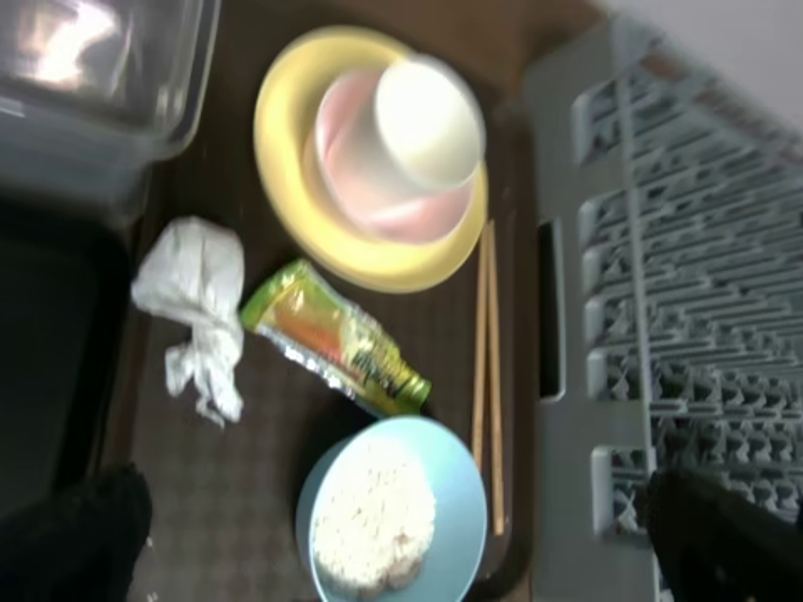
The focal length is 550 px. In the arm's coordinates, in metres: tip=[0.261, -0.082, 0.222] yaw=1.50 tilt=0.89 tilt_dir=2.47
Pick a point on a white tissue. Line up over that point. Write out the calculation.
White tissue: pixel (189, 278)
Spot straight below the gripper: (142, 452)
Gap right in the picture ≈ 0.008 m
Gap up in the picture ≈ 0.087 m
Picture right, in the arm's axes = (cos(yaw), sin(yaw)) = (cos(1.50), sin(1.50)) = (0.071, 0.997)
Picture up, in the arm's axes = (-sin(yaw), cos(yaw)) = (-0.997, 0.071)
Move = gap right · picture right + gap up · picture up = 0.008 · (0.071, 0.997) + 0.087 · (-0.997, 0.071) = (-0.086, 0.014) m
Goal = tip + move = (0.261, -0.082) + (-0.086, 0.014) = (0.175, -0.068) m
Length of the move = √((-0.086)² + 0.014²) = 0.087 m
Already lined up (within 0.02 m)? 0.087 ≥ 0.02, so no
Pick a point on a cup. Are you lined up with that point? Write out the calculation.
Cup: pixel (414, 139)
Spot straight below the gripper: (142, 452)
Gap right in the picture ≈ 0.107 m
Gap up in the picture ≈ 0.172 m
Picture right, in the arm's axes = (cos(yaw), sin(yaw)) = (cos(1.50), sin(1.50)) = (0.071, 0.997)
Picture up, in the arm's axes = (-sin(yaw), cos(yaw)) = (-0.997, 0.071)
Move = gap right · picture right + gap up · picture up = 0.107 · (0.071, 0.997) + 0.172 · (-0.997, 0.071) = (-0.164, 0.119) m
Goal = tip + move = (0.261, -0.082) + (-0.164, 0.119) = (0.097, 0.037) m
Length of the move = √((-0.164)² + 0.119²) = 0.203 m
Lined up (within 0.02 m)? 0.203 ≥ 0.02, so no
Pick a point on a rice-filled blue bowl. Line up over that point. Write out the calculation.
Rice-filled blue bowl: pixel (429, 440)
Spot straight below the gripper: (142, 452)
Gap right in the picture ≈ 0.157 m
Gap up in the picture ≈ 0.007 m
Picture right, in the arm's axes = (cos(yaw), sin(yaw)) = (cos(1.50), sin(1.50)) = (0.071, 0.997)
Picture up, in the arm's axes = (-sin(yaw), cos(yaw)) = (-0.997, 0.071)
Move = gap right · picture right + gap up · picture up = 0.157 · (0.071, 0.997) + 0.007 · (-0.997, 0.071) = (0.004, 0.157) m
Goal = tip + move = (0.261, -0.082) + (0.004, 0.157) = (0.265, 0.075) m
Length of the move = √(0.004² + 0.157²) = 0.157 m
Already lined up (within 0.02 m)? 0.157 ≥ 0.02, so no
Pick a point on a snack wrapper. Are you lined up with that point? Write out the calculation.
Snack wrapper: pixel (323, 331)
Spot straight below the gripper: (142, 452)
Gap right in the picture ≈ 0.094 m
Gap up in the picture ≈ 0.072 m
Picture right, in the arm's axes = (cos(yaw), sin(yaw)) = (cos(1.50), sin(1.50)) = (0.071, 0.997)
Picture up, in the arm's axes = (-sin(yaw), cos(yaw)) = (-0.997, 0.071)
Move = gap right · picture right + gap up · picture up = 0.094 · (0.071, 0.997) + 0.072 · (-0.997, 0.071) = (-0.065, 0.099) m
Goal = tip + move = (0.261, -0.082) + (-0.065, 0.099) = (0.196, 0.017) m
Length of the move = √((-0.065)² + 0.099²) = 0.118 m
Lined up (within 0.02 m)? 0.118 ≥ 0.02, so no
